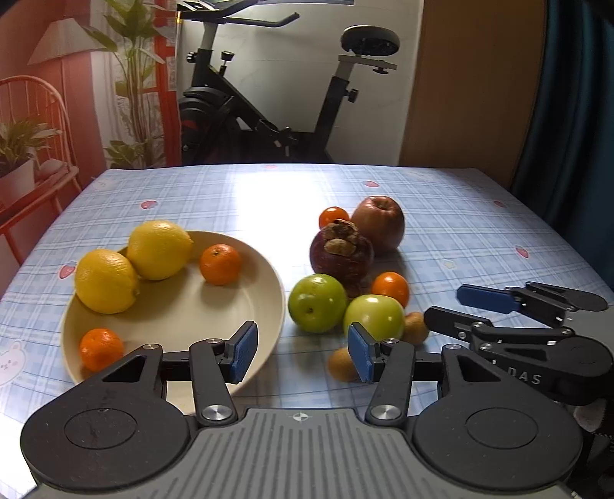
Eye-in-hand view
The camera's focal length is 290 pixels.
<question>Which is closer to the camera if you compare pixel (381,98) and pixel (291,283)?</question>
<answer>pixel (291,283)</answer>
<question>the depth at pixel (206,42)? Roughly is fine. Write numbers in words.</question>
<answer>eighty-six centimetres</answer>
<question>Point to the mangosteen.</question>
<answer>(342,255)</answer>
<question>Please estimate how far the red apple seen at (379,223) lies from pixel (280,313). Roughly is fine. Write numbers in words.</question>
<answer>fourteen centimetres</answer>
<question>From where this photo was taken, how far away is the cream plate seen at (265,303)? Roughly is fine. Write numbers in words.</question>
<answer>twenty-three centimetres</answer>
